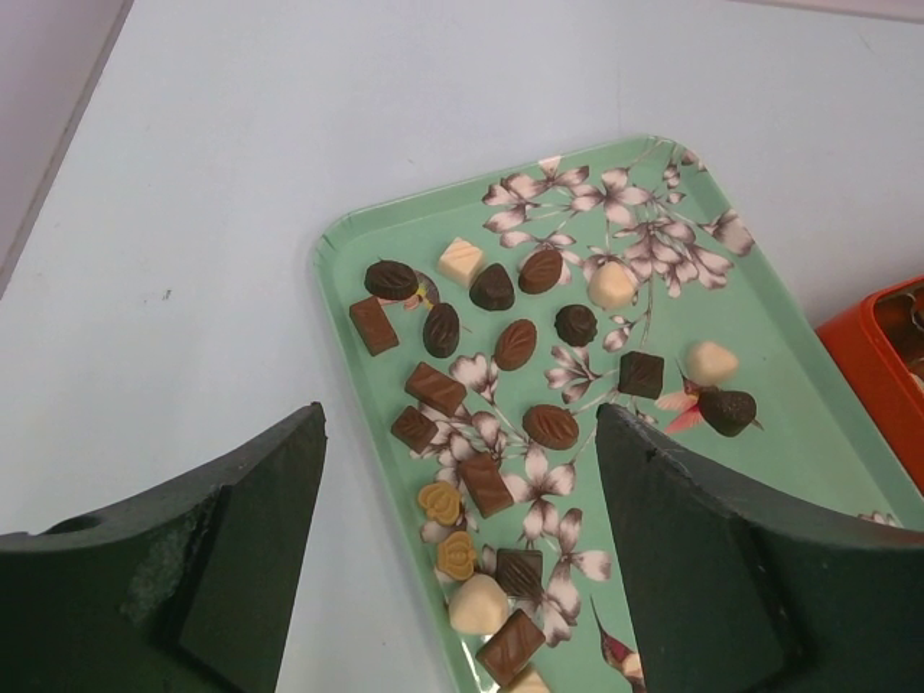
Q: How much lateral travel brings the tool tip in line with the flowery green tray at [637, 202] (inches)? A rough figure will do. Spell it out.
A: five inches to the right
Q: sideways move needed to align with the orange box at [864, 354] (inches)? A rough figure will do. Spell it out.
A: ten inches to the right
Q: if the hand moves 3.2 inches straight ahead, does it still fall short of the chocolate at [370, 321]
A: yep
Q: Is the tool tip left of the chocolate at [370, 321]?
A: nope
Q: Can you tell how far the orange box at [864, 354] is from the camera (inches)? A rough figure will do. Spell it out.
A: fourteen inches
